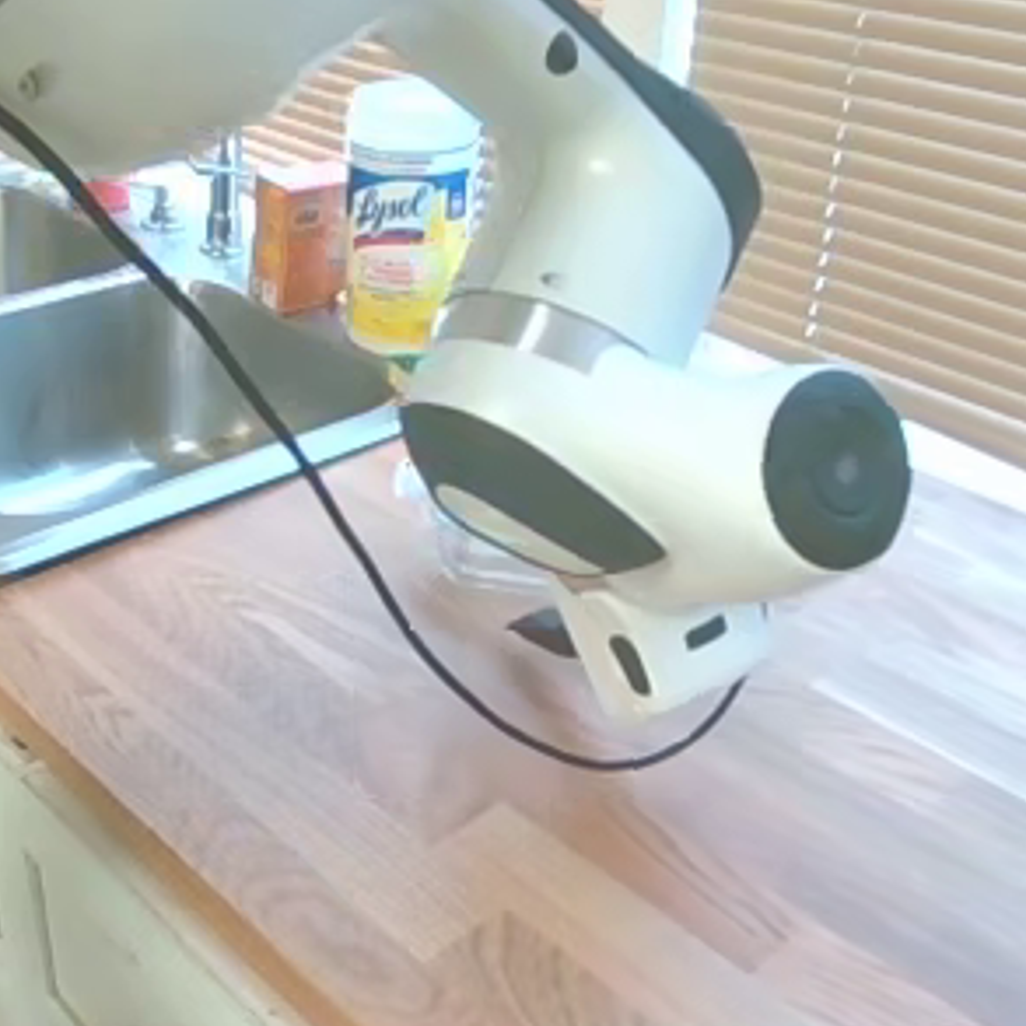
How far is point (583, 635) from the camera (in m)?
0.68
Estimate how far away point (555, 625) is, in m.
0.73
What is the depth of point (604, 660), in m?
0.67
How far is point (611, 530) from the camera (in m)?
0.49
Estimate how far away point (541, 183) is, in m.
0.50
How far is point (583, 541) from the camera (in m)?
0.49
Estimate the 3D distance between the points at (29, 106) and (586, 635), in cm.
42.1
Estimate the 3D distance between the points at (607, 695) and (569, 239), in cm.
27.1
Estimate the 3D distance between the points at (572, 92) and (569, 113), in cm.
1.0
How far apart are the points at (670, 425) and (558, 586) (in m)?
0.23
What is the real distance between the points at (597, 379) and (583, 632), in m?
0.23
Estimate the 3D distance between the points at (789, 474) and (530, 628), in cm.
32.3
